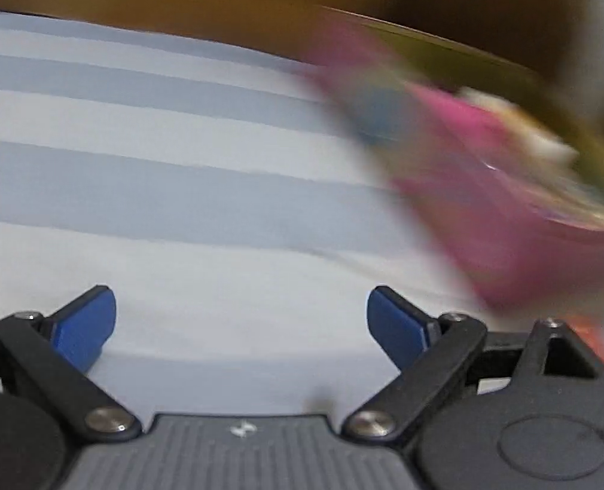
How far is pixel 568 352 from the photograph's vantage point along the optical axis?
0.287 ft

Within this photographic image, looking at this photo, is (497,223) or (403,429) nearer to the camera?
(403,429)

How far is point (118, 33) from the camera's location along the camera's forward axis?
0.365 meters

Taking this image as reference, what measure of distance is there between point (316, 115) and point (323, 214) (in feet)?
0.424

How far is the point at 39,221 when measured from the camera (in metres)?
0.180

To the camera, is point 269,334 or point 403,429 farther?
point 269,334

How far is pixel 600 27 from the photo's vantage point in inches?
21.74

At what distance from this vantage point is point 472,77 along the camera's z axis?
1.636ft

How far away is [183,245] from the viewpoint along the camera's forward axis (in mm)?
205

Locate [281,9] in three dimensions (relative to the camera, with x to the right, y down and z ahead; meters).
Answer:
(-0.016, -0.247, 0.430)

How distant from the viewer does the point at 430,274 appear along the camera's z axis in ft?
0.847

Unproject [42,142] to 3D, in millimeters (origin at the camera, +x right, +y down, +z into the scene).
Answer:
(-144, -55, 218)

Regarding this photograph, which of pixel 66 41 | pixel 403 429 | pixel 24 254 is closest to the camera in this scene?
pixel 403 429

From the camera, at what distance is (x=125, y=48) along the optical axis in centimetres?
34.1

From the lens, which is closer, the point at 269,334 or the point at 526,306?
the point at 269,334

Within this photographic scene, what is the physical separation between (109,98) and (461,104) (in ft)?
0.904

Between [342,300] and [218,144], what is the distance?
13.0cm

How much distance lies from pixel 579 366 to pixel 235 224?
0.588ft

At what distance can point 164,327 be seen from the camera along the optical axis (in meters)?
0.170

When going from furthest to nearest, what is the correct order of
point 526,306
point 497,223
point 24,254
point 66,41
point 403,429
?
1. point 66,41
2. point 526,306
3. point 497,223
4. point 24,254
5. point 403,429

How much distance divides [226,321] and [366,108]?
21.6 cm

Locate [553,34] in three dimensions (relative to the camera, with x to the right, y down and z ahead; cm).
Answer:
(38.7, -29.3, 54.1)

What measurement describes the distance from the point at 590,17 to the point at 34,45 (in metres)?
0.766
